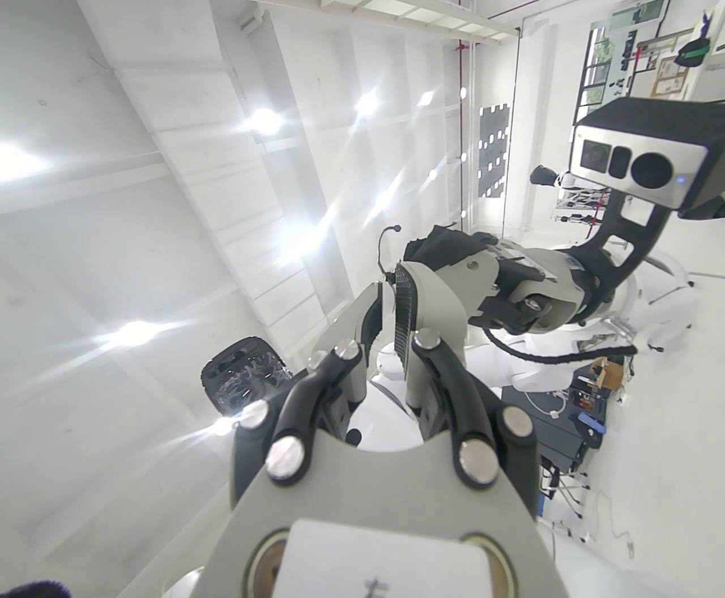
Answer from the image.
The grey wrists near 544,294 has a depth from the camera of 0.19 m.
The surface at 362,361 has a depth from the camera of 0.10 m.
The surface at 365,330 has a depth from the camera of 0.11 m.
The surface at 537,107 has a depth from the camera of 4.82 m.
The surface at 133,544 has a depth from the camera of 2.59 m.
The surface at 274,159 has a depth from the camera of 2.76 m.
